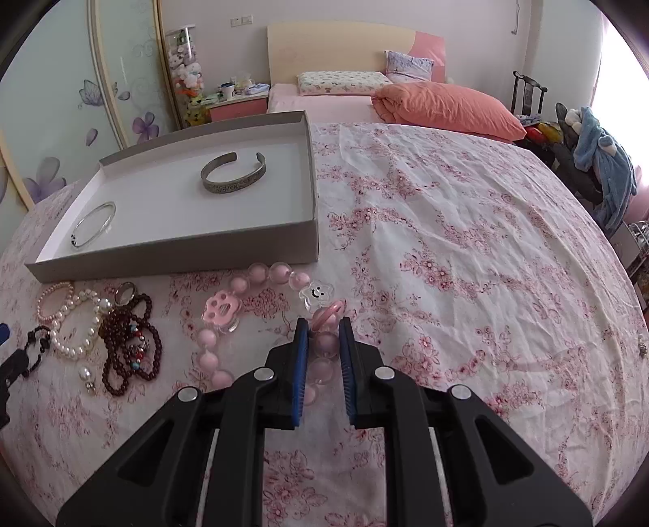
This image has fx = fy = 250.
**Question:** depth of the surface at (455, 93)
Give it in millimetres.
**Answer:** 837 millimetres

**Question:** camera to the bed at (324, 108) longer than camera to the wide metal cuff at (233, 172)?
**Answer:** yes

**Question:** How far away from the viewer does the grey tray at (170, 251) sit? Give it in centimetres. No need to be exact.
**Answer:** 13 centimetres

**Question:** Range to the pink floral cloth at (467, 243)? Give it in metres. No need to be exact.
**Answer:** 0.17 metres

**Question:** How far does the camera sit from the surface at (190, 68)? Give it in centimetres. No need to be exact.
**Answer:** 125 centimetres

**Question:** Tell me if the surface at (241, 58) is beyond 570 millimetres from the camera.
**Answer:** yes

